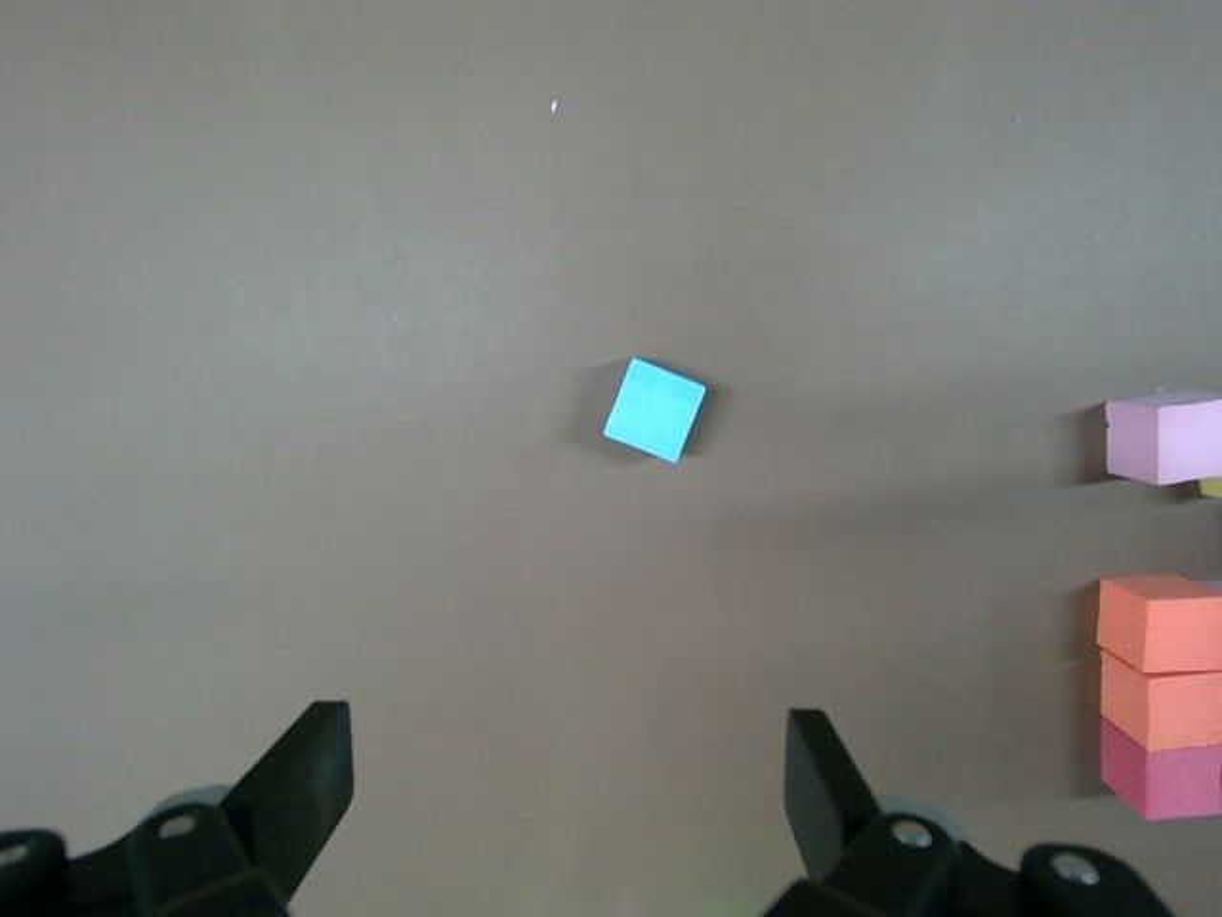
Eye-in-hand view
With the origin at the pink block at [1165, 438] and x increasing to the right in the image, is the light blue block at [655, 409]'s x coordinate positive or negative? Format: JSON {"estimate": "negative"}
Suppose the light blue block at [655, 409] is rotated so it points at the pink block at [1165, 438]. Does it then point right or left in the camera's view? Format: JSON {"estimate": "right"}
